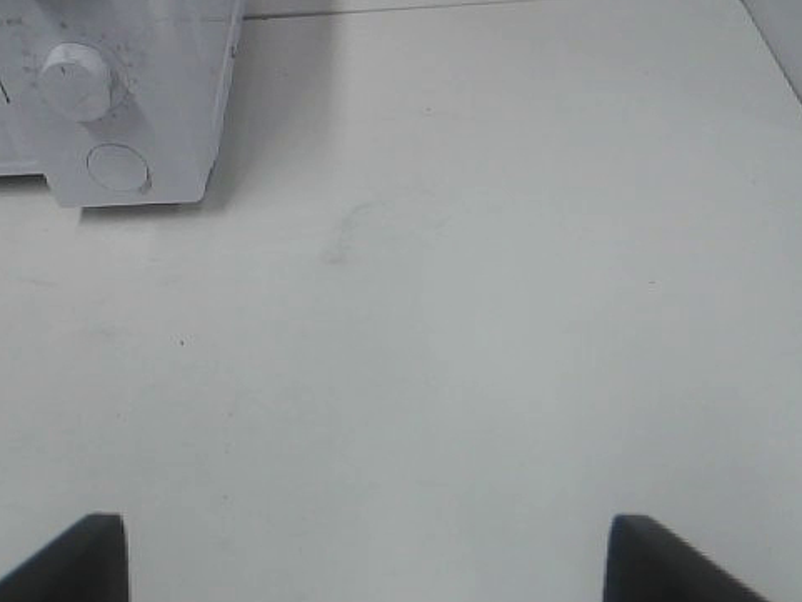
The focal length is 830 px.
Determine the displacement, expressed in the gripper frame, that brings the fingertips to the round button at pixel 77,79. I need it in centimeters. Round it. left 14 cm, up 5 cm and forward 36 cm
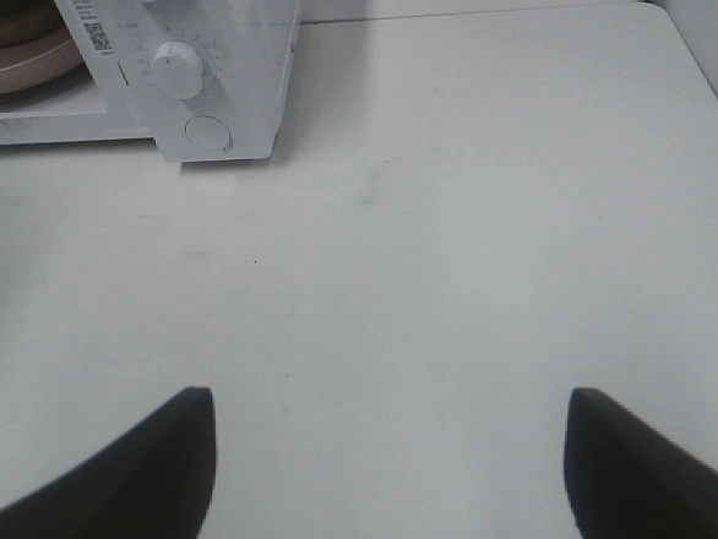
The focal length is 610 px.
Determine the displacement, expressed in the gripper frame, that brings the fingertips to the round button at pixel 178,67. I need it in centimeters. Round it. left 14 cm, up 5 cm and forward 36 cm
